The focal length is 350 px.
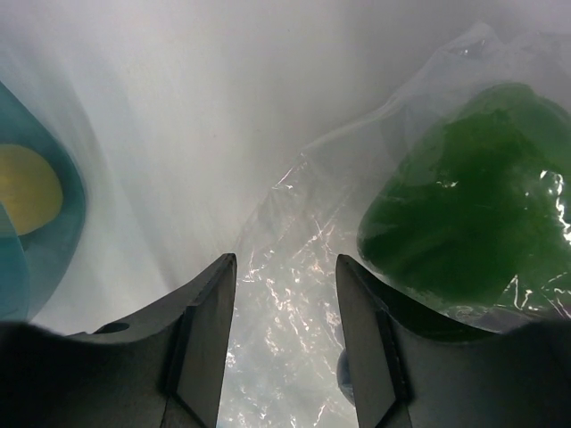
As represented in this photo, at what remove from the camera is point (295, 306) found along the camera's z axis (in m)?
0.211

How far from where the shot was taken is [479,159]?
0.334 ft

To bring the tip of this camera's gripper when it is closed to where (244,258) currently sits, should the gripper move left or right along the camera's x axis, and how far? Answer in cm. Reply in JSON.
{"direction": "left", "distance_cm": 2.6}

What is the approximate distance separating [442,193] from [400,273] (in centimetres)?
3.4

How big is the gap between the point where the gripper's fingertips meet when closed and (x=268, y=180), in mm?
64

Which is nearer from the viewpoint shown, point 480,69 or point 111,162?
point 480,69

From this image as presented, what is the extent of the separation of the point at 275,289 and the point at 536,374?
0.183 meters

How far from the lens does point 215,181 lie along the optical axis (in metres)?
0.210

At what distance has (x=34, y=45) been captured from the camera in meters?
0.229

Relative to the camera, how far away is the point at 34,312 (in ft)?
0.996

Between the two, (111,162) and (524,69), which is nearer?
(524,69)

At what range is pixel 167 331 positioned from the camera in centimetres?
7.1

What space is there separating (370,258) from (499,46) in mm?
105

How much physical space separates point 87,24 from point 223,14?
94mm

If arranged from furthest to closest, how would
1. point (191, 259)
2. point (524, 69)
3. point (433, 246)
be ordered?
point (191, 259) → point (524, 69) → point (433, 246)

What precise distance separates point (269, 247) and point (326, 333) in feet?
0.201

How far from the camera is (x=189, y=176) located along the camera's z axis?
215 mm

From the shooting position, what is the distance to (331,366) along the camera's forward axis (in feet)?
0.706

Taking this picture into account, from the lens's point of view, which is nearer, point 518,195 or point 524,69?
point 518,195

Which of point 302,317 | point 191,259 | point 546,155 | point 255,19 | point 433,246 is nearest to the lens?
point 546,155

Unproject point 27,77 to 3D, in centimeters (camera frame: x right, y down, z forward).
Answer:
(-18.1, -9.7, 23.8)

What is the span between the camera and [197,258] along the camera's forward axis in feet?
0.754

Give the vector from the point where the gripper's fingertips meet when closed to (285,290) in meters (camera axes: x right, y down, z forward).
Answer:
(-0.001, 0.024, 0.062)

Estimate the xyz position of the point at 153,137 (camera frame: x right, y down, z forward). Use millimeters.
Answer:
(-84, -50, 216)

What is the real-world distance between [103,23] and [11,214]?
5.05 inches

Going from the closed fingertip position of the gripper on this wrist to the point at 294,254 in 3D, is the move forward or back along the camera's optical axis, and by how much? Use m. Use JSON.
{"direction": "forward", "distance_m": 0.054}

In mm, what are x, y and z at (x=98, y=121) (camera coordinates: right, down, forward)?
(-125, -63, 228)
